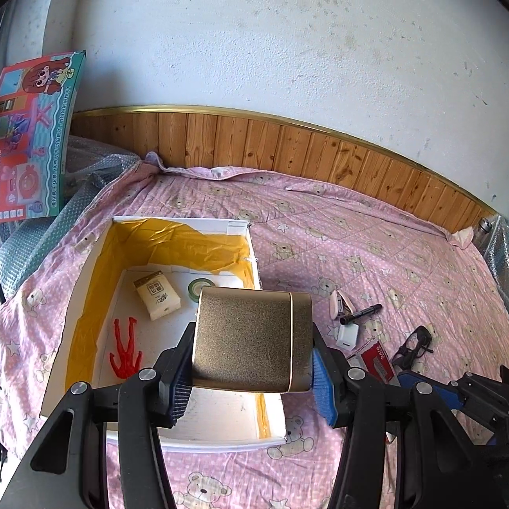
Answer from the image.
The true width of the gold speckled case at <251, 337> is 2.0 inches.
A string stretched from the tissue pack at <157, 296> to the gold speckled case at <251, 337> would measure 11.8 inches.
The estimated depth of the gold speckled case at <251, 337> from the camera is 3.8 inches.
